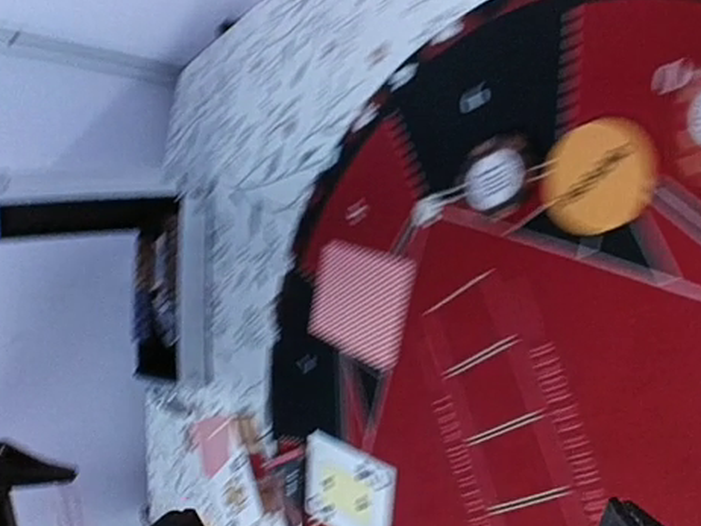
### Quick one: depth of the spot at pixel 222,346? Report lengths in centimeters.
About 50.2 cm.

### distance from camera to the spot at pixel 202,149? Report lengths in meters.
About 0.608 m.

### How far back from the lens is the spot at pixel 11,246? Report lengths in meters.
About 0.660 m.

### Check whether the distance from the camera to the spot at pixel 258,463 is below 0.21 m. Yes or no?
No.

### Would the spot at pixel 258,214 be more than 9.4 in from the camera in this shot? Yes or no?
Yes.

